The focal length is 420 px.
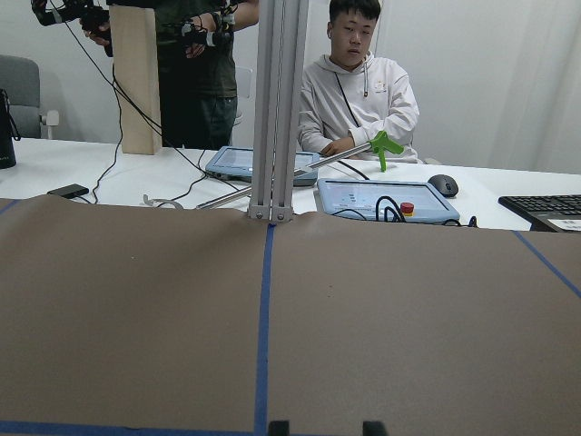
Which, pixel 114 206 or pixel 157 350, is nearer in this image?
pixel 157 350

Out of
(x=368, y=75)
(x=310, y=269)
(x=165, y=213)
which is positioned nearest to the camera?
(x=310, y=269)

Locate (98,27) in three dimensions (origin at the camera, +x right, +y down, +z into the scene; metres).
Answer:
(-0.554, -0.543, 1.202)

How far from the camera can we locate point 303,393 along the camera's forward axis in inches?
14.01

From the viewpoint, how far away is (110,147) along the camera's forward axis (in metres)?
1.27

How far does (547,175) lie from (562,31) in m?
1.26

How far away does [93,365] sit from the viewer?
0.37m

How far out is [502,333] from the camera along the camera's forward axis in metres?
0.45

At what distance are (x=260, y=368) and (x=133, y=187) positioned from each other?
2.447ft

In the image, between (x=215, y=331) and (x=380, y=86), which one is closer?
(x=215, y=331)

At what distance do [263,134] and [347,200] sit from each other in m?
0.42

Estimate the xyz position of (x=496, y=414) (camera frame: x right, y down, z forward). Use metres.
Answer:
(0.172, 0.166, 0.350)

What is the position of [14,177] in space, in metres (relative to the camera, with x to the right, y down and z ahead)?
(-0.663, -0.093, 1.003)

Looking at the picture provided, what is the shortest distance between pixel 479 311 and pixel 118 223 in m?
0.50

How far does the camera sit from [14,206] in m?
0.64

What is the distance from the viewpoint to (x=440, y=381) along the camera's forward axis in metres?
0.38

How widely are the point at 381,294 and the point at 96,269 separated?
0.34 metres

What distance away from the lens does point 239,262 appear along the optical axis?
54.0cm

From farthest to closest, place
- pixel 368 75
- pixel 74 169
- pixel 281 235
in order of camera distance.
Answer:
pixel 368 75 → pixel 74 169 → pixel 281 235

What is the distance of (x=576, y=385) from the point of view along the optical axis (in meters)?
0.39

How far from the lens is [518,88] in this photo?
93.53 inches

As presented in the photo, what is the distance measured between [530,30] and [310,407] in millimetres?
2605
